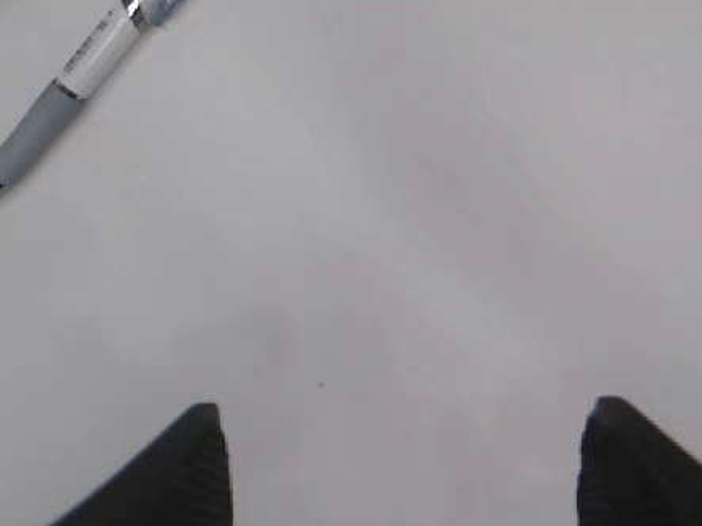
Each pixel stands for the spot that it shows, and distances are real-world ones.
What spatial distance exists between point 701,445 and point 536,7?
0.559 feet

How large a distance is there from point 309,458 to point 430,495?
0.155ft

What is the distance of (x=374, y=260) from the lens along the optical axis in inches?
10.96

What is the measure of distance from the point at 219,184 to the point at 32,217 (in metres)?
0.066

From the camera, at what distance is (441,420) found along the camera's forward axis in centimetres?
28.6

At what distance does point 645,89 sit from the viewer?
26.4 cm

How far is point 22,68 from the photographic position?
0.275m

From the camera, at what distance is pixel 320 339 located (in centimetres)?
28.4

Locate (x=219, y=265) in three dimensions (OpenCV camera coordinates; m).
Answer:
(-0.047, 0.001, 0.282)

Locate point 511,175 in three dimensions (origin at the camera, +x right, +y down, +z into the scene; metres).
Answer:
(0.057, -0.031, 0.271)

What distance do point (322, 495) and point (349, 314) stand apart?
0.229 feet

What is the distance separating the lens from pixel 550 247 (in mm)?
274

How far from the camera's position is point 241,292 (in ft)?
0.928

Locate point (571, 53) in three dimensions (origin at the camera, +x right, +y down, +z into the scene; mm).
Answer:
(76, -73, 264)

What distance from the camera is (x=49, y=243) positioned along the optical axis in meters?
0.284

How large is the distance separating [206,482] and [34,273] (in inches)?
8.04

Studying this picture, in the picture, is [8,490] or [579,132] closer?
[579,132]

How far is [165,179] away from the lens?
0.278 meters

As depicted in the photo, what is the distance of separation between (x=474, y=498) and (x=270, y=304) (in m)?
0.105

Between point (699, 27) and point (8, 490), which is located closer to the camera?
point (699, 27)
